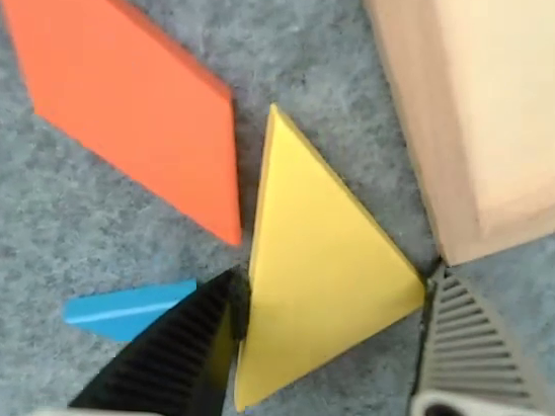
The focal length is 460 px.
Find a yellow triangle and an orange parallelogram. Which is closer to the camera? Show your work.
Yellow triangle: pixel (318, 273), depth: about 11.0 cm
Orange parallelogram: pixel (127, 101), depth: about 8.1 cm
Comparison: 8.1 < 11.0
Closer: orange parallelogram
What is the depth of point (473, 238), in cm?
10.7
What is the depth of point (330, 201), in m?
0.099
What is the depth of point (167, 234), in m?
0.110
